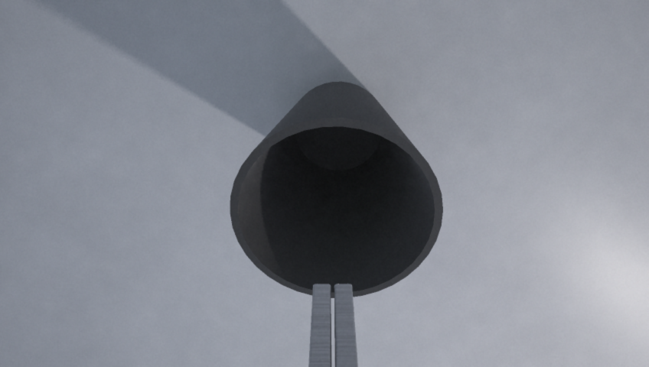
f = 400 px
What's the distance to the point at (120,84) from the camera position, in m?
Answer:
0.23 m.
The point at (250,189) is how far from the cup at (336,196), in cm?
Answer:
7 cm.
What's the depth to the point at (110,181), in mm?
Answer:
257 mm.
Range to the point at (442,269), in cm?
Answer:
28 cm.
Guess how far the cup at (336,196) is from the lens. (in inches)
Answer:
9 in.
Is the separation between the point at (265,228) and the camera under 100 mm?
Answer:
No.
